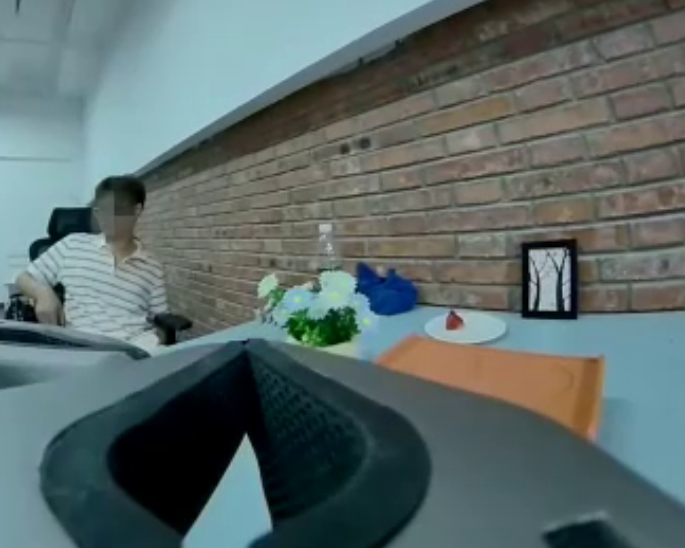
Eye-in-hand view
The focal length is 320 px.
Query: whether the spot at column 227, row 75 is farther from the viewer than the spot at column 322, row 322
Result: yes
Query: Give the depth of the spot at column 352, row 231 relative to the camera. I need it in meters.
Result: 0.961
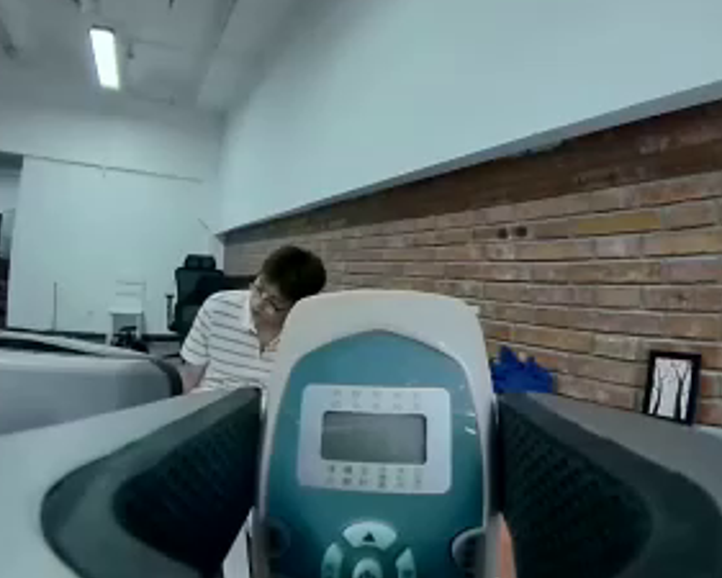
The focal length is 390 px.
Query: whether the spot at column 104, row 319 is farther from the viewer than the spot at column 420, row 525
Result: yes
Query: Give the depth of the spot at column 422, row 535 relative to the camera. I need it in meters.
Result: 0.081
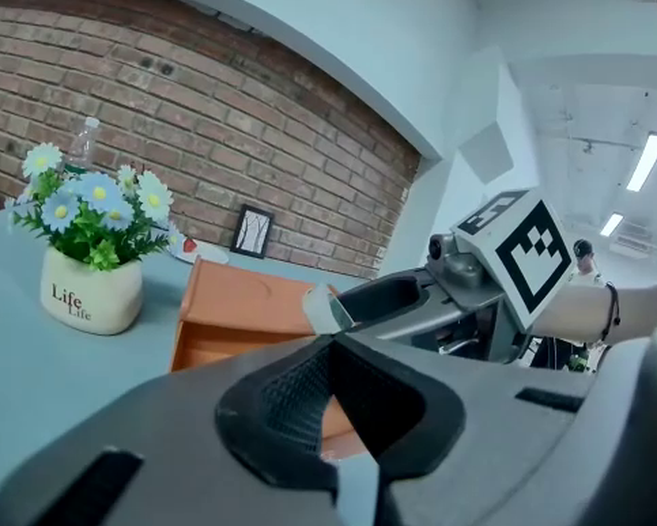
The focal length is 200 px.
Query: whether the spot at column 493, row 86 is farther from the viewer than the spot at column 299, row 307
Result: yes
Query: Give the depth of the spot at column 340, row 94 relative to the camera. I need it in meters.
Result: 0.604
